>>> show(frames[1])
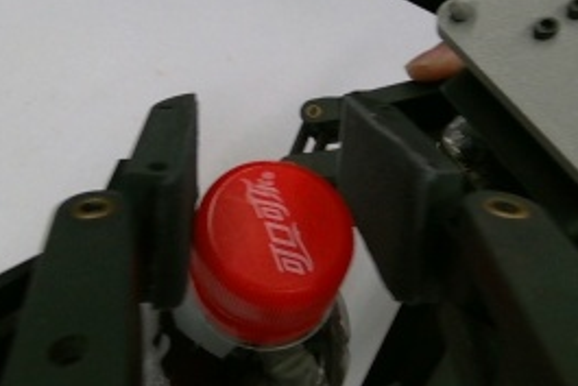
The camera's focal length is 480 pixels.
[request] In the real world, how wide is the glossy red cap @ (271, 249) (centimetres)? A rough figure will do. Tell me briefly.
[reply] 3 centimeters, roughly.
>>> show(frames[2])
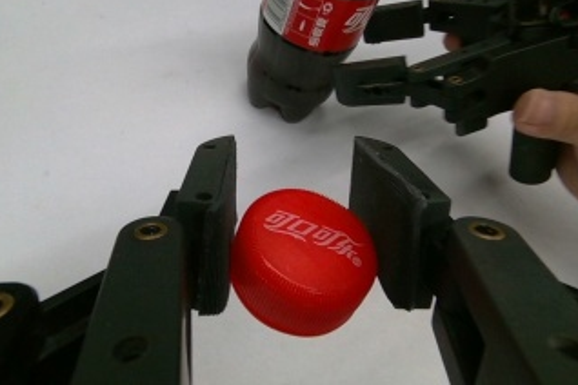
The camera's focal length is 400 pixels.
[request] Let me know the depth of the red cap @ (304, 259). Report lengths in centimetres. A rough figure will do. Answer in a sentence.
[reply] The camera is 8 centimeters from the red cap @ (304, 259).
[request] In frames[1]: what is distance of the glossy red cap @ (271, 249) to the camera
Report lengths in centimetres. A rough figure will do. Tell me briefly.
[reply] Depth: 9 centimeters.
